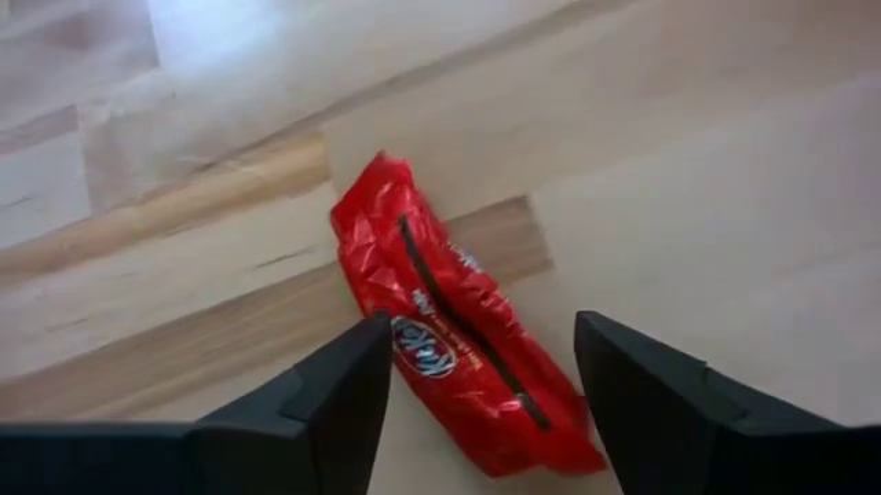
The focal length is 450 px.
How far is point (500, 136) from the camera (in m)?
0.131
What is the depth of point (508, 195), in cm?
12.8
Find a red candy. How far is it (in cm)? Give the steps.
Pixel: (454, 345)
Endpoints: (405, 377), (507, 300)
Size in the image = √((507 - 405)² + (377 - 300)²) = 128 px
True size ≈ 3.2 cm
Distance from the camera = focal length × true size / size in the image = 450 × 3.2 / 128 = 11.2 cm
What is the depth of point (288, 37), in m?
0.148
